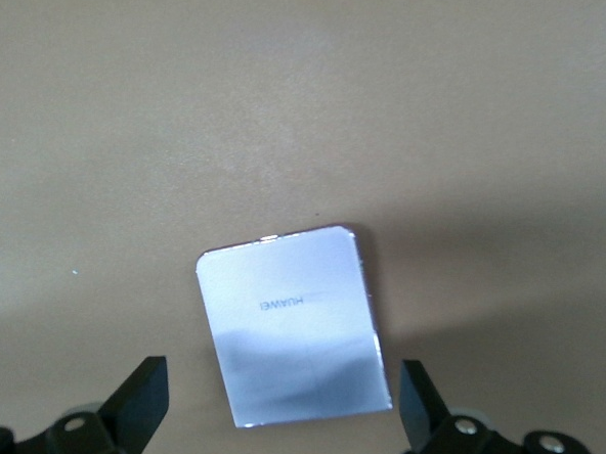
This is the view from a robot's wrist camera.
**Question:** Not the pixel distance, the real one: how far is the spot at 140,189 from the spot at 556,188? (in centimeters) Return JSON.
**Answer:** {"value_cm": 19.3}

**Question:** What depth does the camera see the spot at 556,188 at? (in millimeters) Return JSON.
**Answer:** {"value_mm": 168}

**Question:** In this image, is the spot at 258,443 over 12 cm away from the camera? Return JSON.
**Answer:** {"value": true}

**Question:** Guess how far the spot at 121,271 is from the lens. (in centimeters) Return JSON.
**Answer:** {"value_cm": 20.4}

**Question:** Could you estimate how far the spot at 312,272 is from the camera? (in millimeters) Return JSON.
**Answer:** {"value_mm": 171}

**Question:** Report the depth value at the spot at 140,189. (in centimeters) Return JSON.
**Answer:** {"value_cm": 19.8}

